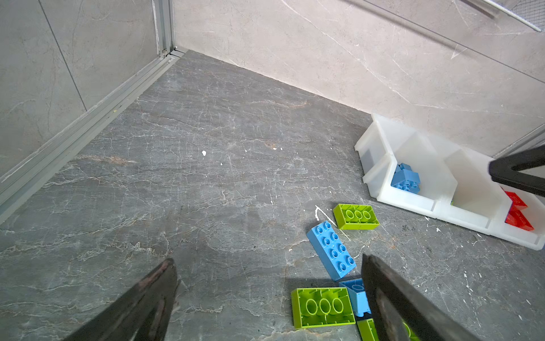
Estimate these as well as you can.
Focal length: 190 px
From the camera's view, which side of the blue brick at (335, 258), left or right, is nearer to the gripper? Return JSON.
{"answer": "left"}
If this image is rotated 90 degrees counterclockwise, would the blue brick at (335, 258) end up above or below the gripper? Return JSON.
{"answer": "above"}
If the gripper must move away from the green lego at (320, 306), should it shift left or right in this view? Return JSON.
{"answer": "left"}
